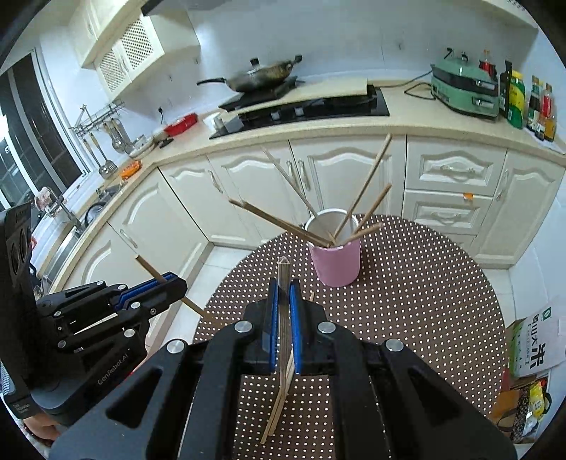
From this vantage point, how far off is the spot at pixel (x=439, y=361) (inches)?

8.3 inches

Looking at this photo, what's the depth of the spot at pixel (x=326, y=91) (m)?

0.678 meters

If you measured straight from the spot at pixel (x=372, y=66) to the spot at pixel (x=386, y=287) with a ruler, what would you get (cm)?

108.0 centimeters

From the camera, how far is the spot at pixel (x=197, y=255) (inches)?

55.4 inches

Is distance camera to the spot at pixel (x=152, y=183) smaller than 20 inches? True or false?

False

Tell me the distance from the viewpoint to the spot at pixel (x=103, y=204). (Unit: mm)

902 millimeters

